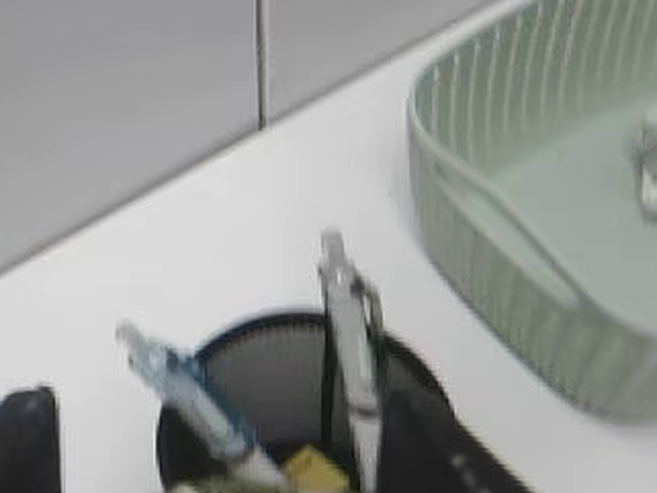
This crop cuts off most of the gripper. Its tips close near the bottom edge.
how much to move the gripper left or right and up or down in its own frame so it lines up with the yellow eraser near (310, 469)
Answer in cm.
Go 3.4 cm right and 12.8 cm down.

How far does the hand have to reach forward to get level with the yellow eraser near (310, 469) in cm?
Roughly 17.8 cm ahead of the tips.

